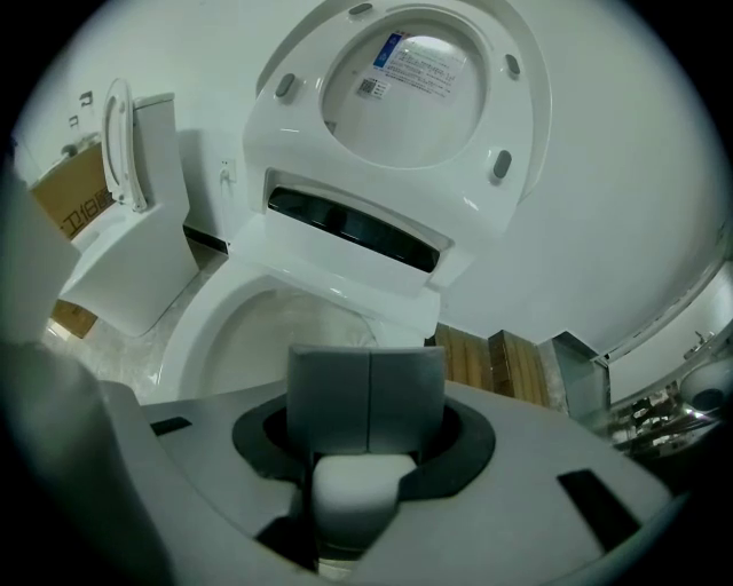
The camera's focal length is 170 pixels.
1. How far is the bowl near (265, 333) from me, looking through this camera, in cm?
Its depth is about 36.0 cm.
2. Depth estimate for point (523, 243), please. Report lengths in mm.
403 mm.
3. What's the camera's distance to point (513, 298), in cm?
Somewhere near 56.4 cm.
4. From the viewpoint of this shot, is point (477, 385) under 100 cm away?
yes
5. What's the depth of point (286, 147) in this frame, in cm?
Close to 18.3 cm.
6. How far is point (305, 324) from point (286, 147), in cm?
It comes to 35.7 cm.
